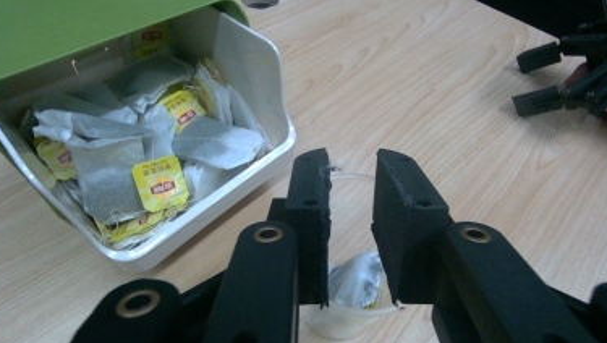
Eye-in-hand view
How far off is the green-lidded white box at x=243, y=63 from whoever took this picture, in inches? No need to be exact. Reply in plain English.
Roughly 9 in from the viewpoint.
